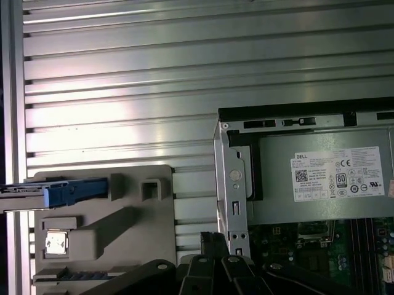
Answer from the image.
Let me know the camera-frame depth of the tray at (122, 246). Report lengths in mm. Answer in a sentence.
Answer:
The camera is separated from the tray at (122, 246) by 366 millimetres.
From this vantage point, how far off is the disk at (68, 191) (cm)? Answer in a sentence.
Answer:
From the lens, the disk at (68, 191) is about 24 centimetres away.
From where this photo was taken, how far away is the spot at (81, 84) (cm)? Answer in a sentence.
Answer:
The camera is separated from the spot at (81, 84) by 39 centimetres.
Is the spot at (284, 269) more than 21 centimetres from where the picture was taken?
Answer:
No
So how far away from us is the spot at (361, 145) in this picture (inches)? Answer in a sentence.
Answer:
The spot at (361, 145) lies at roughly 8 inches from the camera.
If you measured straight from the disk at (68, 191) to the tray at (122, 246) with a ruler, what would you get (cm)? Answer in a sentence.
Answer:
The disk at (68, 191) and the tray at (122, 246) are 16 centimetres apart.
